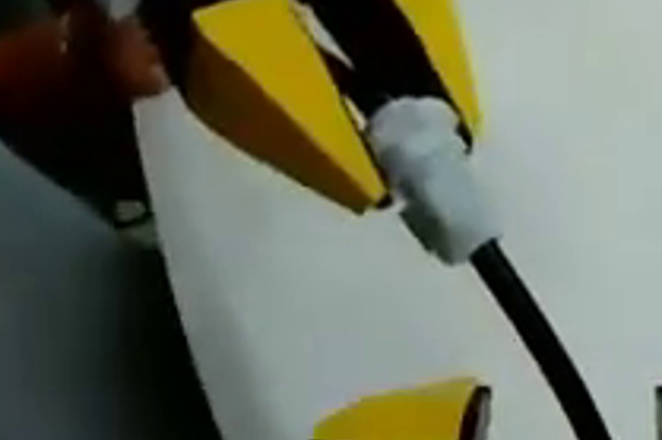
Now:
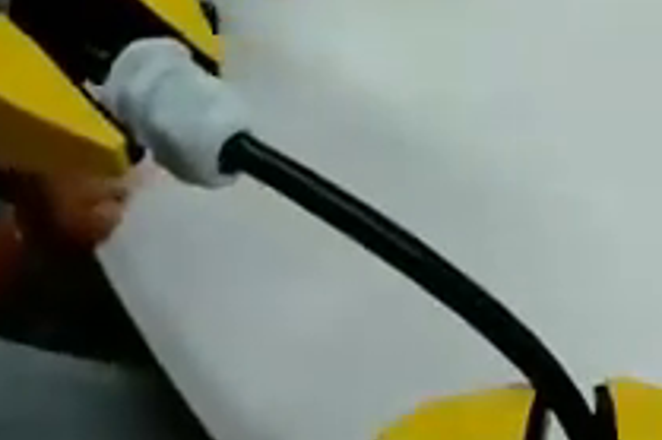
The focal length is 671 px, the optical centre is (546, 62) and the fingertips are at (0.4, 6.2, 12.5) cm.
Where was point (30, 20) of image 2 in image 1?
[306, 10]
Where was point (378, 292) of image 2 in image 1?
[388, 269]
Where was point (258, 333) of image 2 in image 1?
[272, 272]
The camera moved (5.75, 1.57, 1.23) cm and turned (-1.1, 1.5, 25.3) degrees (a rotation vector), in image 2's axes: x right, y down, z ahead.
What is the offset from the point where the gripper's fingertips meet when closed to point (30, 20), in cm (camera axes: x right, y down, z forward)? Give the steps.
Match in image 1: (306, 10)
Lens distortion: too large to triangulate
Depth by eye ≈ 13.5 cm
Right of the camera ≈ -13.3 cm
Down from the camera ≈ -1.1 cm
From the fingertips = (right, down, depth) - fingertips = (-13.3, -1.1, 13.5) - (0.4, 6.2, 12.5) = (-13.7, -7.3, 1.0) cm
If I closed now, would that point be between the fingertips? no
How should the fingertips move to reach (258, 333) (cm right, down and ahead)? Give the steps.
Match in image 1: (272, 272)
Lens distortion: too large to triangulate
Depth by eye ≈ 29.4 cm
Right of the camera ≈ -14.4 cm
Down from the camera ≈ 13.6 cm
From the fingertips = (right, down, depth) - fingertips = (-14.4, 13.6, 29.4) - (0.4, 6.2, 12.5) = (-14.8, 7.4, 16.9) cm
If I closed now, would that point be between the fingertips? no
